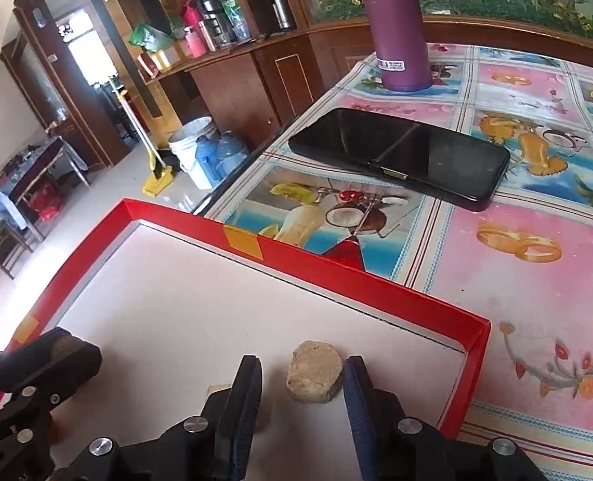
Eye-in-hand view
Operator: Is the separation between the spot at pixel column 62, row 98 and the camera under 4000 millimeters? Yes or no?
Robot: Yes
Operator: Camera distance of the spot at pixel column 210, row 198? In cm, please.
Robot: Around 25.1 centimeters
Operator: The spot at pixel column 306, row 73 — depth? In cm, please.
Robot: Around 127.7 centimeters
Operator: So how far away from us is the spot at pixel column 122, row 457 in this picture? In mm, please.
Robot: Around 61 millimeters
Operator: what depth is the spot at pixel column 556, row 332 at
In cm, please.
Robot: Around 11.0 centimeters
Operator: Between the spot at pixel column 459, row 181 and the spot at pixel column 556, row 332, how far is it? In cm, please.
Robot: Around 11.2 centimeters
